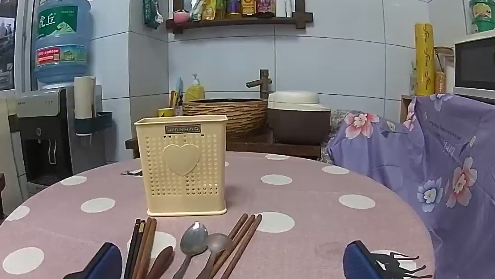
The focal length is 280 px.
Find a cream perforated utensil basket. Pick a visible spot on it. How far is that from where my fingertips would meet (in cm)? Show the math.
Where the fingertips would meet: at (234, 241), depth: about 12.9 cm
Cream perforated utensil basket: at (182, 152), depth: about 41.3 cm
Ahead = object depth - fingertip depth = 41.3 - 12.9 = 28.4 cm
Right of the fingertips: about -7.6 cm
Down from the fingertips: about -5.6 cm
Straight-line distance = sqrt(ahead^2 + right^2 + down^2) = sqrt(28.4^2 + (-7.6)^2 + (-5.6)^2) = 29.9 cm
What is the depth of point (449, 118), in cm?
76.3
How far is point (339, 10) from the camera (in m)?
1.191
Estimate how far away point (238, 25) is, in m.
1.326
